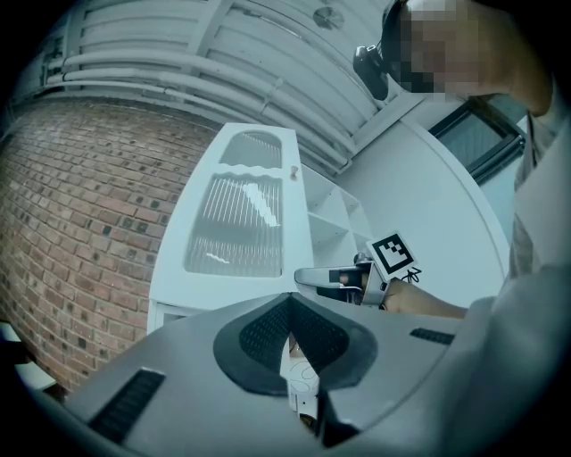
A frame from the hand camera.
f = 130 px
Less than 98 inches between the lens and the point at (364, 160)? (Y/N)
Y
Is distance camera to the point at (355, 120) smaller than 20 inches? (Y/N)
N
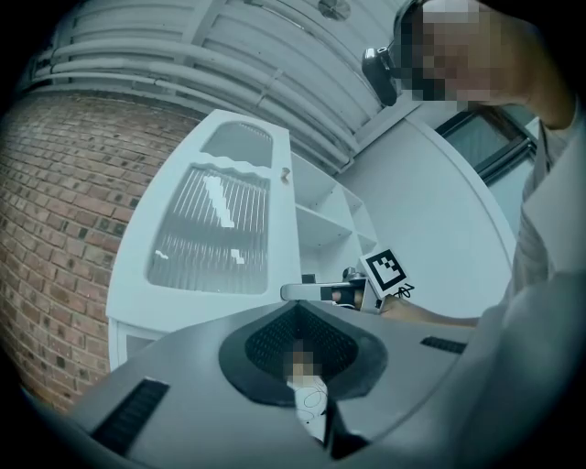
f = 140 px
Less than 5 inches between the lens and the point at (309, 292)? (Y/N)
N
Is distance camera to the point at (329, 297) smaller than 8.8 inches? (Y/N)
Y
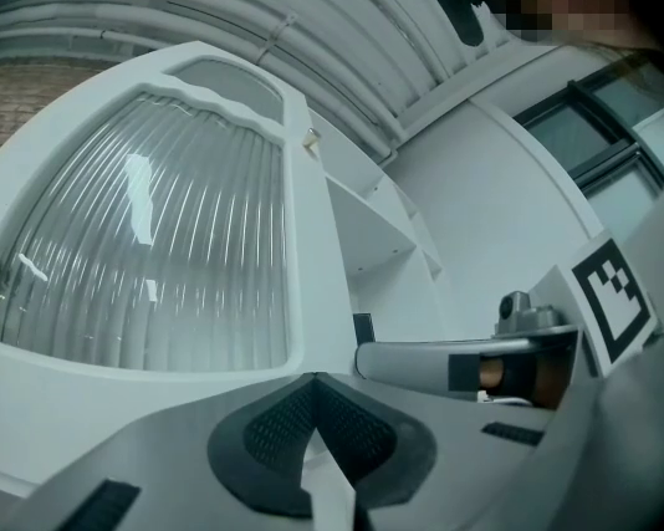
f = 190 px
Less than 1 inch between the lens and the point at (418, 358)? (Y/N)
N
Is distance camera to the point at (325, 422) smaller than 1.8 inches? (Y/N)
N
